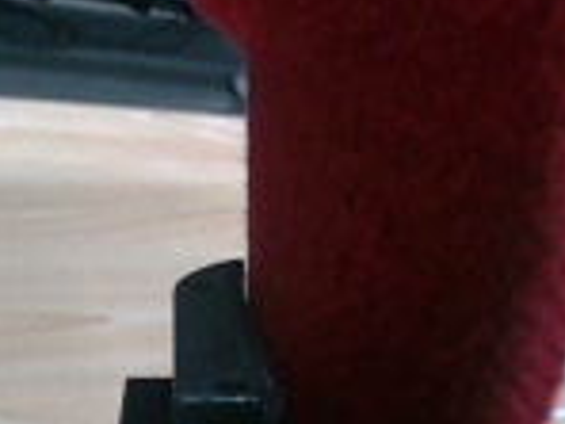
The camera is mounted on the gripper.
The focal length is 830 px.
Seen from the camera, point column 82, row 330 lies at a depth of 33.9 cm.
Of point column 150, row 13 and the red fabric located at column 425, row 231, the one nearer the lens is the red fabric located at column 425, row 231.
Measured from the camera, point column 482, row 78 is 5.6 cm away.
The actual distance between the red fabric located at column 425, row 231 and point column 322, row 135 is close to 1.3 cm.
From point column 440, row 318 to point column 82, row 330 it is 29.7 cm.
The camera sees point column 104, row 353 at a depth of 33.2 cm.
